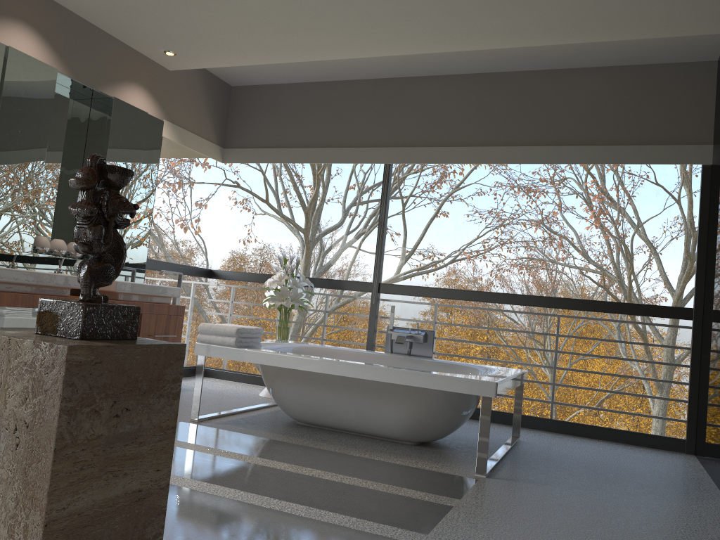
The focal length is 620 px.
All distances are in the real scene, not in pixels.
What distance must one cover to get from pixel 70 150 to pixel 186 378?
93.1 inches

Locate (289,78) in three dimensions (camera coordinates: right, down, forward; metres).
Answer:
(-0.69, -1.81, 6.10)

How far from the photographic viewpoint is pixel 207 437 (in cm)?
358

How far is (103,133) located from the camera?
4971 millimetres

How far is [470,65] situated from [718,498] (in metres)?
3.72

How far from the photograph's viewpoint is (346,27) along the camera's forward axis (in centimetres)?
439

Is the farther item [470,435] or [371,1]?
[470,435]

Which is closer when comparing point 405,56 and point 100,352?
point 100,352

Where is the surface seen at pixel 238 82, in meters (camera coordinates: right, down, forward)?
(-1.24, -1.85, 6.36)

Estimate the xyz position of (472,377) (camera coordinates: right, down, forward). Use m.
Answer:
(0.62, 0.63, 3.44)

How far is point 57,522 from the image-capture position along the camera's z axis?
108 centimetres

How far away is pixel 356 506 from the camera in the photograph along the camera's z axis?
2.59 m

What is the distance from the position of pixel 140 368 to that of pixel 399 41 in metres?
3.83

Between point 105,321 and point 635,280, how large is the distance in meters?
17.4

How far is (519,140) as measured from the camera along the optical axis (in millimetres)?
5308

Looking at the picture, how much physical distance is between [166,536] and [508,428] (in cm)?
344

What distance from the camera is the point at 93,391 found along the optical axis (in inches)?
44.7

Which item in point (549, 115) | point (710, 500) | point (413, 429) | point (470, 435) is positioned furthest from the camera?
point (549, 115)

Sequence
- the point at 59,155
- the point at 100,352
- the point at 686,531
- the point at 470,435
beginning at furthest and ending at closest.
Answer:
the point at 59,155 → the point at 470,435 → the point at 686,531 → the point at 100,352

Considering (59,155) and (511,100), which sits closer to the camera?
(59,155)

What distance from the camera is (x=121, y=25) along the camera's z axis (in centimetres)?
474

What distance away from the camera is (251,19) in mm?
4416

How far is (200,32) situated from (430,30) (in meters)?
1.76
